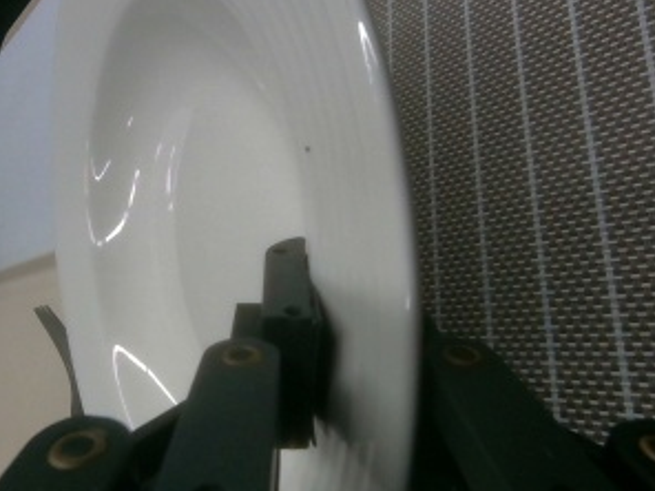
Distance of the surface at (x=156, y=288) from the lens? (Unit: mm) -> 198mm
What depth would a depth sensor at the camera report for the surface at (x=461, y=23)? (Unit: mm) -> 201mm
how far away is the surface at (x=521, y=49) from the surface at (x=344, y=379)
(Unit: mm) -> 156mm
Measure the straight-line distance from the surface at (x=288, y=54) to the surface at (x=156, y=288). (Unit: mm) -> 143mm
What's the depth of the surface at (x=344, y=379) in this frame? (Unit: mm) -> 78mm
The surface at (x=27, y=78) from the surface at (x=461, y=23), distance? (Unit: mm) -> 482mm
